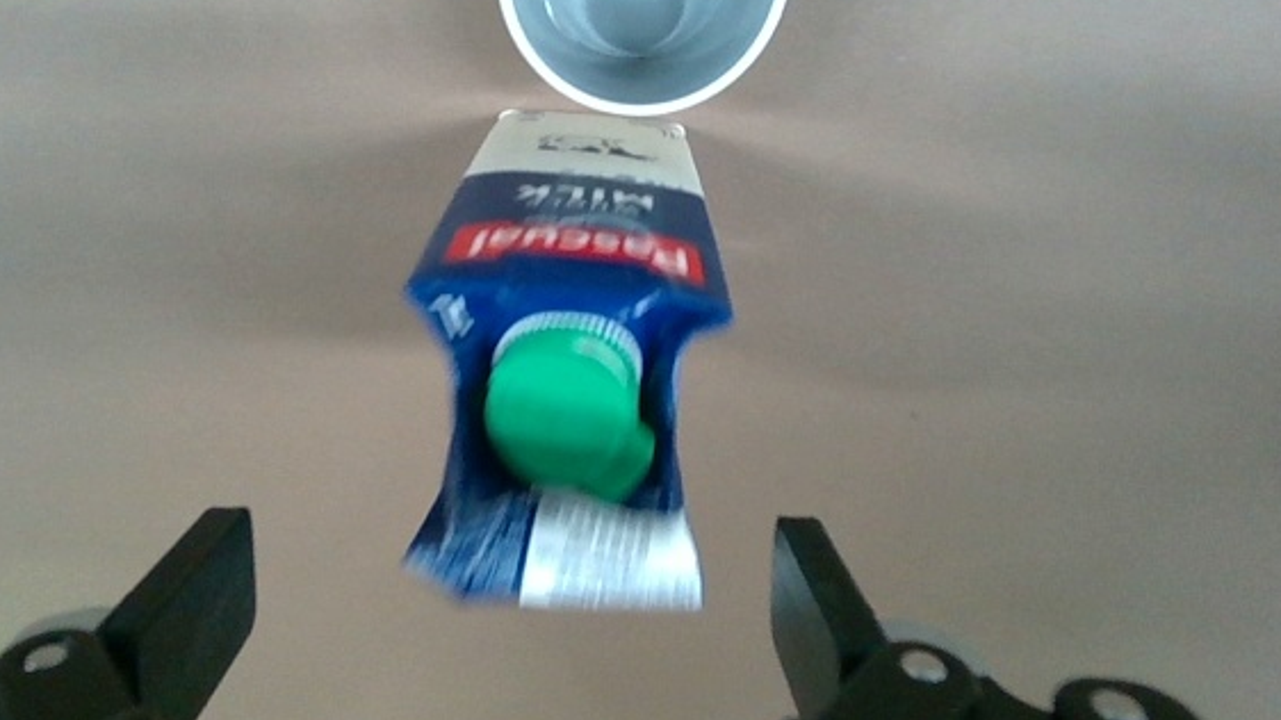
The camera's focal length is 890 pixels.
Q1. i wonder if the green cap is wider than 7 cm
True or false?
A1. false

